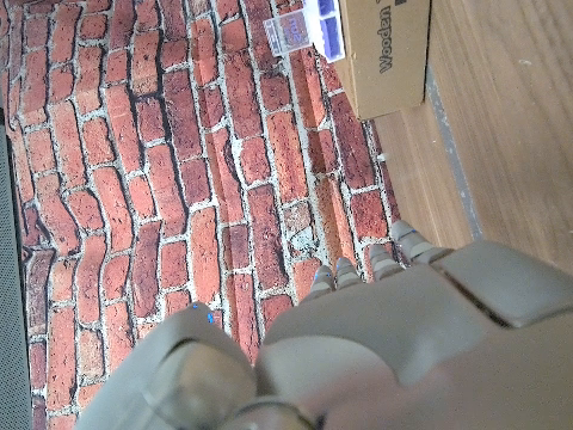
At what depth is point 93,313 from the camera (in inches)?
23.30

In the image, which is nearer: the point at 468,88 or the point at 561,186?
the point at 561,186

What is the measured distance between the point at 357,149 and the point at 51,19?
2.640ft

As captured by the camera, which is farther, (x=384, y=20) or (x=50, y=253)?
(x=50, y=253)

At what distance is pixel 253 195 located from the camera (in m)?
0.548

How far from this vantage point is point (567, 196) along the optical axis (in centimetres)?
11.6

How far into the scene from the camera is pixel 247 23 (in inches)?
24.46

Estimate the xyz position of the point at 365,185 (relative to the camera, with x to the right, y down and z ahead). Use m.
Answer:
(0.154, -0.051, 0.494)

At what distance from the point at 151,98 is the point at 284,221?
1.274 feet

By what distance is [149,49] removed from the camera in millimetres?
653

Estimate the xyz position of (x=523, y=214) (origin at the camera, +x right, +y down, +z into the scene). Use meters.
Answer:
(0.146, 0.000, 0.149)

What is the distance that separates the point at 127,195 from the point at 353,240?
1.639 ft

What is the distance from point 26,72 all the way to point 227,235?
0.614m

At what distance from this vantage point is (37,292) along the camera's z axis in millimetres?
644

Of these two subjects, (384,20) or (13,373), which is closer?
(384,20)

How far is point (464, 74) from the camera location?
0.586ft

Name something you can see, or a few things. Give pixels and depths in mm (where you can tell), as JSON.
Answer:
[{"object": "organiser", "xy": [309, 24]}, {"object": "cardboard box", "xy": [386, 54], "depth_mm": 225}]

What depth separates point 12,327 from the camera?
117.8cm
